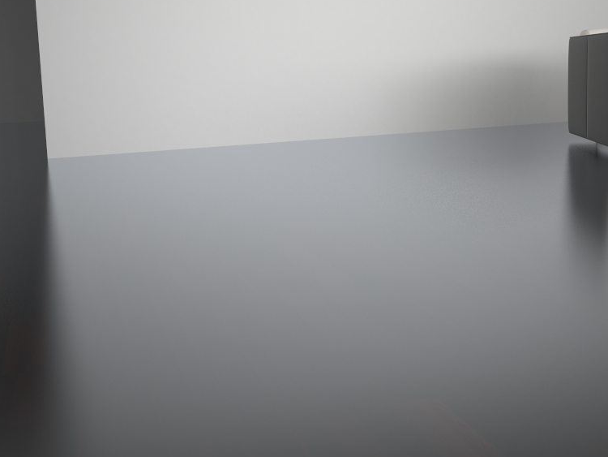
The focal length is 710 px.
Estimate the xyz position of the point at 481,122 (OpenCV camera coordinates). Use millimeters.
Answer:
(1404, -842, 5626)

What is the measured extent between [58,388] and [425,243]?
123 cm

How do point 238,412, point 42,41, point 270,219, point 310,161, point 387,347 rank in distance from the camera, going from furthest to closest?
point 42,41 > point 310,161 > point 270,219 > point 387,347 > point 238,412

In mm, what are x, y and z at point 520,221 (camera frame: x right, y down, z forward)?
(727, -27, 2430)

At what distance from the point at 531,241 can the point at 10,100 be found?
7.37 meters

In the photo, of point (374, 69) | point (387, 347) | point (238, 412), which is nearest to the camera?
point (238, 412)

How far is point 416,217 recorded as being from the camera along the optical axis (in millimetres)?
2545

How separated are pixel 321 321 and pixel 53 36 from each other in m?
3.62

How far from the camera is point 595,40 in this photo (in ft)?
12.9

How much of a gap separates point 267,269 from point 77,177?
2.13 metres

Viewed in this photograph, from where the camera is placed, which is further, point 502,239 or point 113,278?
point 502,239

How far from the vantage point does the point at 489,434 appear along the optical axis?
3.60ft

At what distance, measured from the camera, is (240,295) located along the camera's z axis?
5.78 ft

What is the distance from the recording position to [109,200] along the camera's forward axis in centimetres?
305

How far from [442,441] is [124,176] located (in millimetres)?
2942

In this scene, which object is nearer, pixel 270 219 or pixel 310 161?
pixel 270 219

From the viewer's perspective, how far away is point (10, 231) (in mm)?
2531

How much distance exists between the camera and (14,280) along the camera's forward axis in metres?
1.94

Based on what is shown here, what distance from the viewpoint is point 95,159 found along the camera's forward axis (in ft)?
14.7

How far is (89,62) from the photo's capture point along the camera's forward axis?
4.57m

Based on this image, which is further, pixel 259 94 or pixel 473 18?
pixel 473 18

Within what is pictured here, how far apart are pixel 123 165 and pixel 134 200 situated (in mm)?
1176

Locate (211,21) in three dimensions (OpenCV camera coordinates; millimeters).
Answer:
(-632, -1417, 4774)
